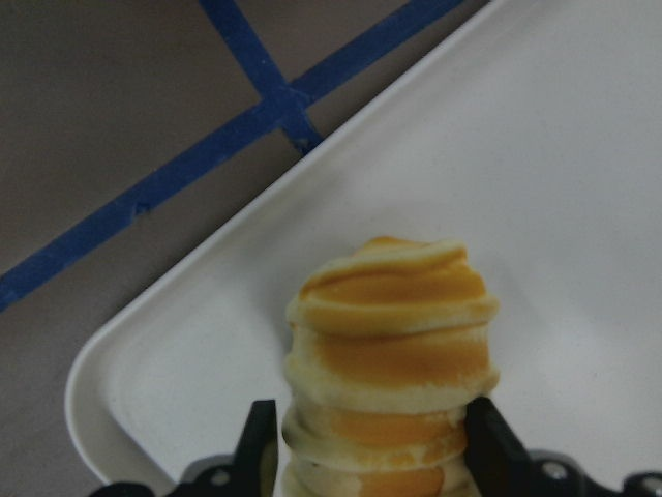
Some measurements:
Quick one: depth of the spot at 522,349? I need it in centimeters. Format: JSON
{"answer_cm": 17.3}

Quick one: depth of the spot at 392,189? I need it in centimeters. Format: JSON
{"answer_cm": 16.5}

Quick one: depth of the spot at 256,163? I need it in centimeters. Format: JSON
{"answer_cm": 16.3}

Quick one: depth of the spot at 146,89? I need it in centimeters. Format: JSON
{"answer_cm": 15.8}

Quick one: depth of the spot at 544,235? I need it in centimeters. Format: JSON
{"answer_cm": 16.9}

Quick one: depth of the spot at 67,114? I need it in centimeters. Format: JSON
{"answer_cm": 15.8}

